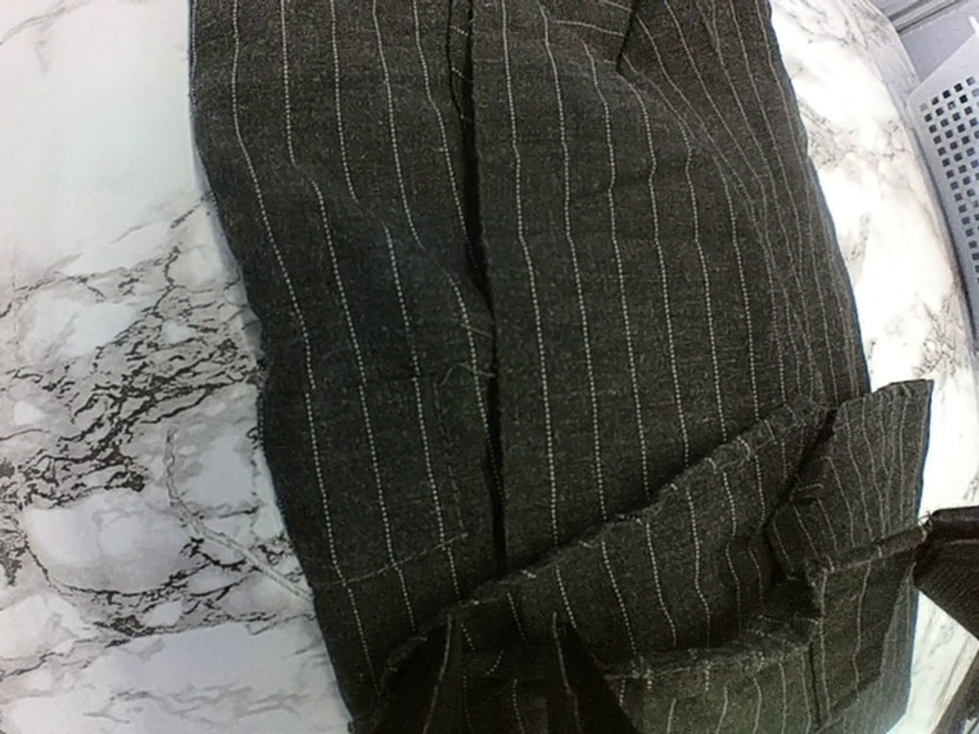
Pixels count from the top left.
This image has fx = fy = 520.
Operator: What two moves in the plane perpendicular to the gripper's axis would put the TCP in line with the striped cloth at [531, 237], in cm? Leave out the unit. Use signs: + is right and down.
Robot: 0.6, -6.9
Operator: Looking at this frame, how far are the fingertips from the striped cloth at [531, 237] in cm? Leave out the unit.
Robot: 8.6
